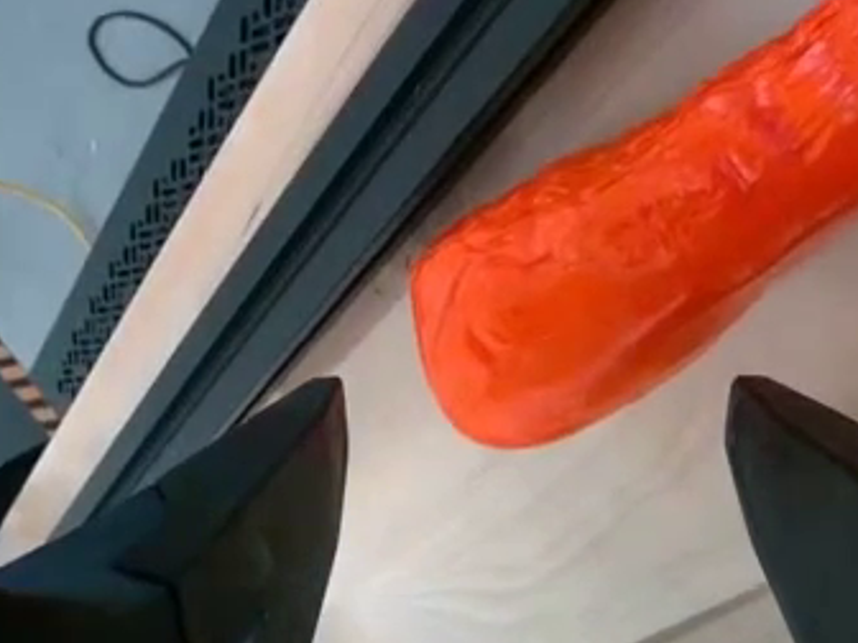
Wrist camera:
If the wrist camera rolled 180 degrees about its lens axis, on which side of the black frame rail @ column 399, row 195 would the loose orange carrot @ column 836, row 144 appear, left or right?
left
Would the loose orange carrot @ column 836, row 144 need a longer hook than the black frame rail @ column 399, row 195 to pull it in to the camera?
no
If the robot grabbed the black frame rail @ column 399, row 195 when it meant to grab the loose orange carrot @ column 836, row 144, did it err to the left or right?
left
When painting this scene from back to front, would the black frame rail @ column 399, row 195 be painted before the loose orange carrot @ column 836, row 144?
yes
